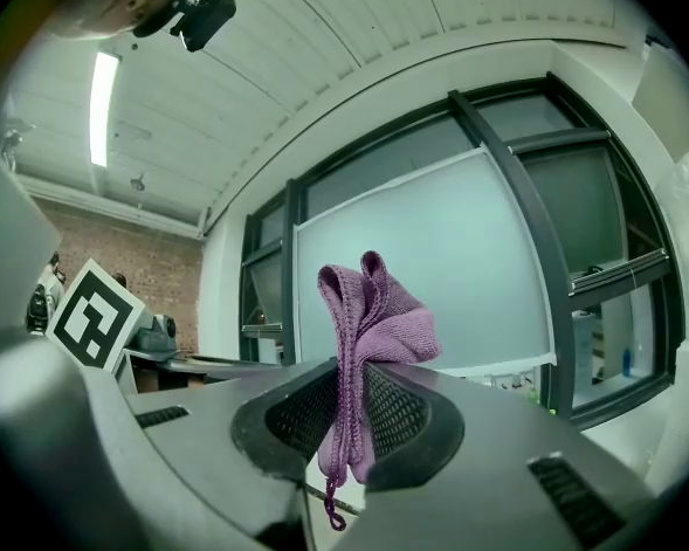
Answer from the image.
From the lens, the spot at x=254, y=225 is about 2.2 metres away.
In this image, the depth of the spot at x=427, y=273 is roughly 0.9 metres.
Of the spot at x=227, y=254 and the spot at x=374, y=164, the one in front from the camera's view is the spot at x=374, y=164.
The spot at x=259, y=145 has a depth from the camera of 1.5 metres.
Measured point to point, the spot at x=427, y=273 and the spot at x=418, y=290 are 0.1 metres apart.
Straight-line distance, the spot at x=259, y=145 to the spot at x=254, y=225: 1.0 metres.
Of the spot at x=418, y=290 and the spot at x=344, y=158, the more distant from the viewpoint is the spot at x=344, y=158.
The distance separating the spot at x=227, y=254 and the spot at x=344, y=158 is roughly 1.7 metres.
